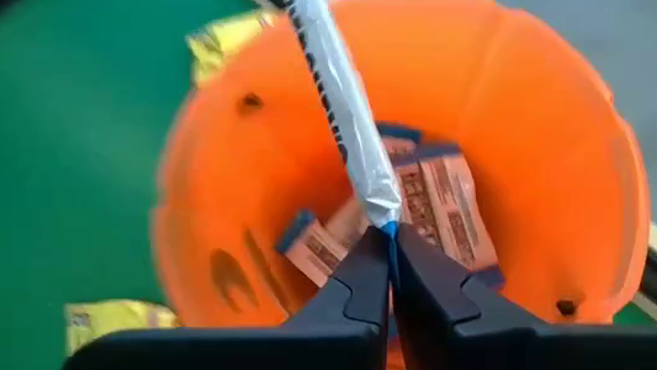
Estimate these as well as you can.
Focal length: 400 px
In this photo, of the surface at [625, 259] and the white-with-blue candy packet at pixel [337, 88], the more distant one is the surface at [625, 259].
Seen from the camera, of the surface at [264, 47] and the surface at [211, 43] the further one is the surface at [211, 43].
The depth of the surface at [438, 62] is 212 mm.
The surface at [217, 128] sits 179 mm from the camera.
